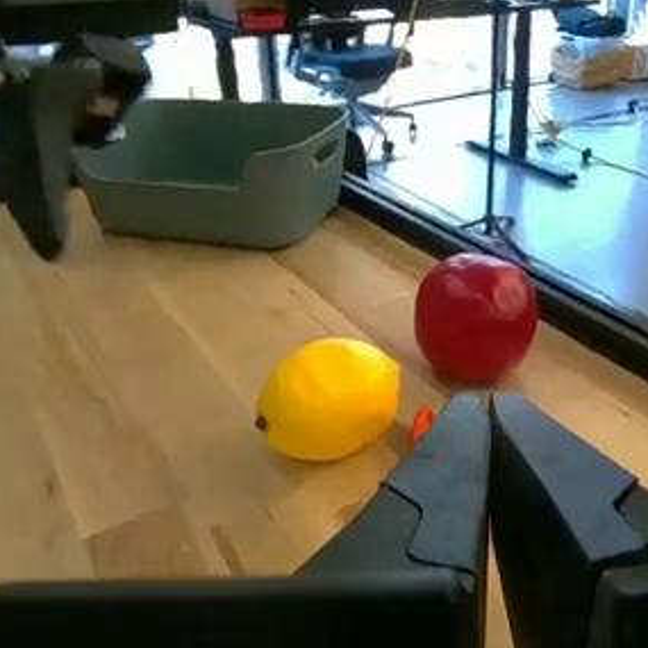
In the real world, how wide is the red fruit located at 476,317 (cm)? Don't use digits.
Six centimetres.

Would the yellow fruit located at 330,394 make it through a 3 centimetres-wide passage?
No.

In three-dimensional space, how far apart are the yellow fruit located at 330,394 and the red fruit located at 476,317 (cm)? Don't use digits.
Nine centimetres.

